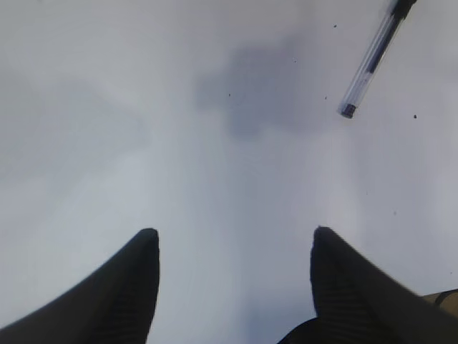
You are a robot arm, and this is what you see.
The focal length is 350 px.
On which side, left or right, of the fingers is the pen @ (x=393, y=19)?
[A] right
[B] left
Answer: A
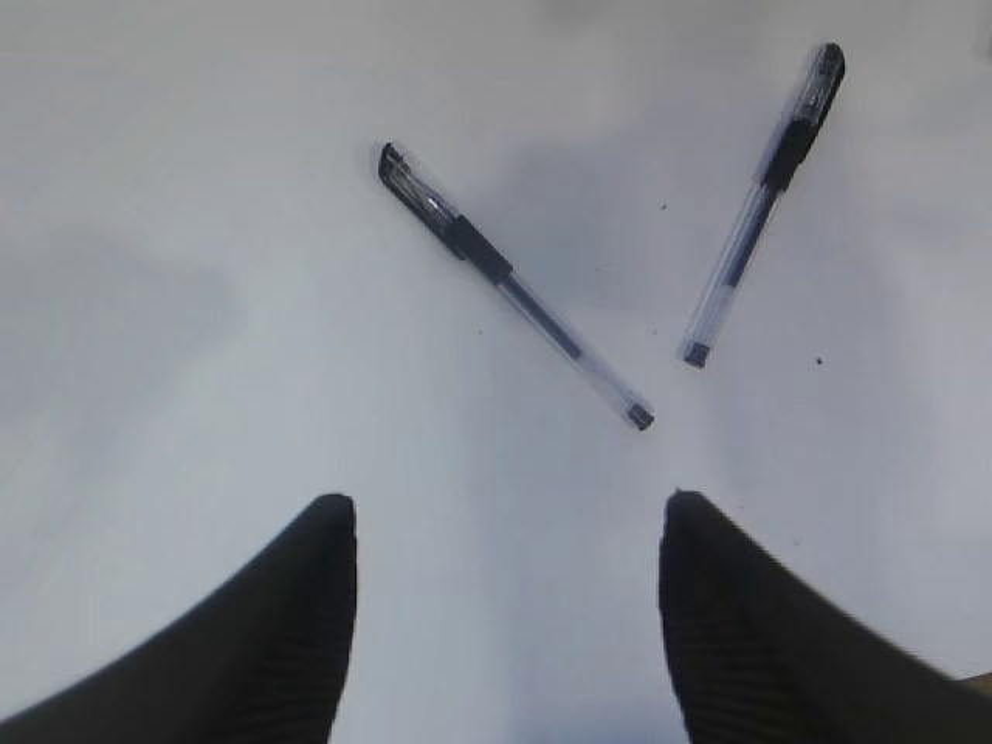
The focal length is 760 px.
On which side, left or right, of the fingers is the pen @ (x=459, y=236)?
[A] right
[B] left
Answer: B
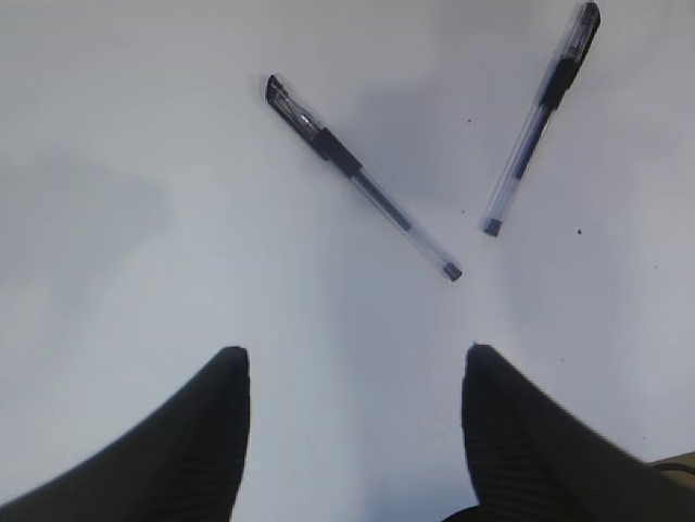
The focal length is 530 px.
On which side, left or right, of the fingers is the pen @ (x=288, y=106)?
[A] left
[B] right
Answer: A
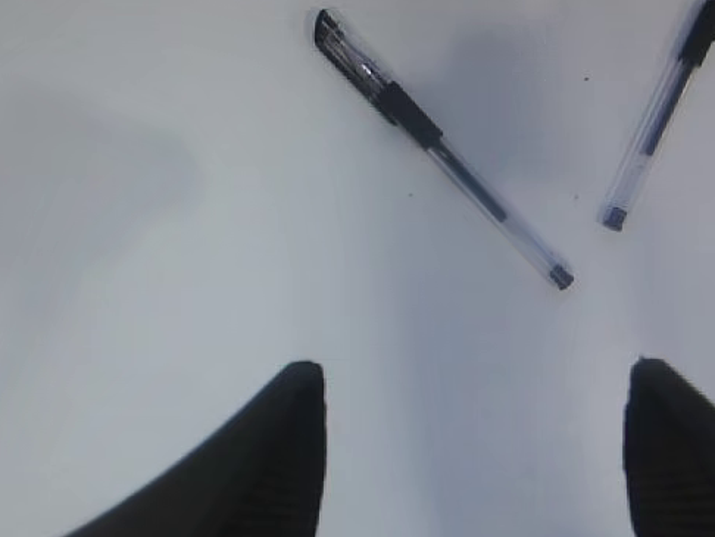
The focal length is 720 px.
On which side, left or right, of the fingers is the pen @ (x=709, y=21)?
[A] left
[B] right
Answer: B
